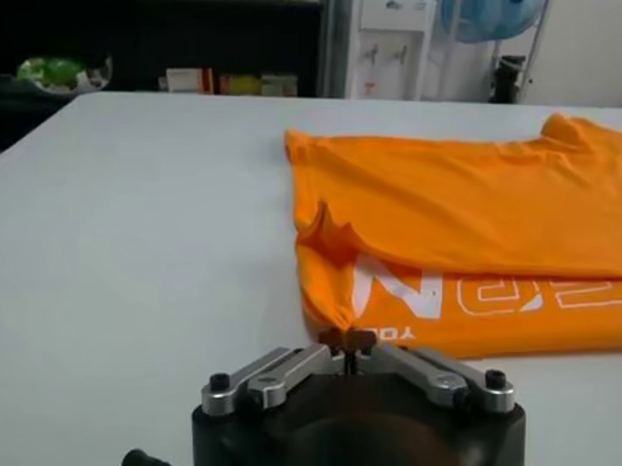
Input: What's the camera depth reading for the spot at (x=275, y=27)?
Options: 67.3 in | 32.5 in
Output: 67.3 in
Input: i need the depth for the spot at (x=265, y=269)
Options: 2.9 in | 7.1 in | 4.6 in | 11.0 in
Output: 11.0 in
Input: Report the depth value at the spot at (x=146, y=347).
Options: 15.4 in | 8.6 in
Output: 8.6 in
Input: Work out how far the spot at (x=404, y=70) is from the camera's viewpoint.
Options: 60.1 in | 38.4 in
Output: 60.1 in
